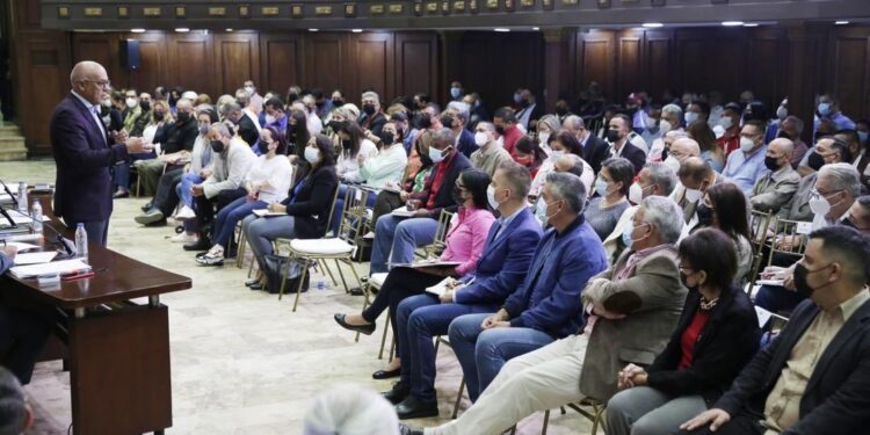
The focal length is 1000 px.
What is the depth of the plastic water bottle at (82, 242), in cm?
552.3
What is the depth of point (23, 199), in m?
7.066
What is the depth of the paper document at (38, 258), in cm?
538.7
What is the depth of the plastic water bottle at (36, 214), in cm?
642.6
